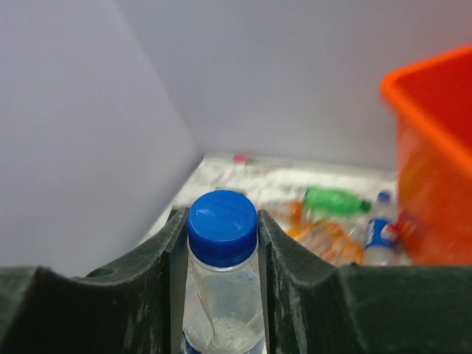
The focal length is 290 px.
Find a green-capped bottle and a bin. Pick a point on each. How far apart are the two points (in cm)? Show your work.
Green-capped bottle: pixel (338, 202), depth ≈ 70.3 cm
Bin: pixel (428, 92), depth ≈ 43.0 cm
Gap across the image ≈ 19.2 cm
Depth gap = 70.3 - 43.0 = 27.3 cm
Distance = sqrt(gap across the image^2 + depth gap^2) = sqrt(19.2^2 + 27.3^2) = 33.4 cm
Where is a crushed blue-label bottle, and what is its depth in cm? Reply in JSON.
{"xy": [380, 230], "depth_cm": 60.3}
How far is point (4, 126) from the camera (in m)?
0.595
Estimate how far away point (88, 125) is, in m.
0.744
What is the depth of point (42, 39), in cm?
63.4
